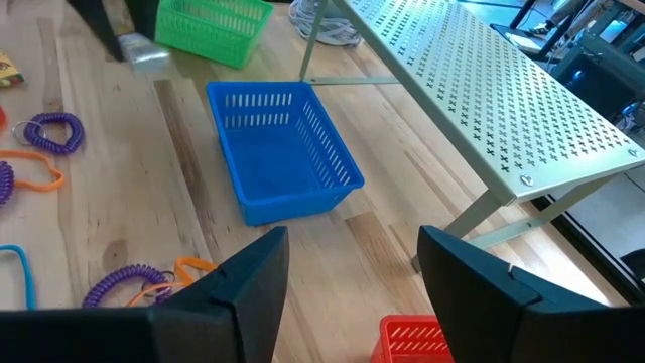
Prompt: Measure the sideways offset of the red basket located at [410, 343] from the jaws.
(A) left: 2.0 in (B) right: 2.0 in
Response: (B) right: 2.0 in

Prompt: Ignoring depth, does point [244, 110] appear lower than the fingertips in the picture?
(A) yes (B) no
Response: (B) no

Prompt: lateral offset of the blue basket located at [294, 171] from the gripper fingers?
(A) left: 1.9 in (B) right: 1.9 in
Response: (A) left: 1.9 in

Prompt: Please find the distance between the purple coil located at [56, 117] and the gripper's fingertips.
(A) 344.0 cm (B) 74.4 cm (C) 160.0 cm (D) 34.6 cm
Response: (D) 34.6 cm

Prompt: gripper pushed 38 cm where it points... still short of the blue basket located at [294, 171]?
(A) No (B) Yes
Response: (A) No

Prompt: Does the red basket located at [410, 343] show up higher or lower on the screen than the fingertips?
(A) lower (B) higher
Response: (A) lower

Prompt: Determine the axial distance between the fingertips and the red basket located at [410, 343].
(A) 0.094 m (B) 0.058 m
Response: (A) 0.094 m

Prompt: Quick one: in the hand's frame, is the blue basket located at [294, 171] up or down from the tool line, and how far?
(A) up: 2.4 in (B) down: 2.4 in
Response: (B) down: 2.4 in

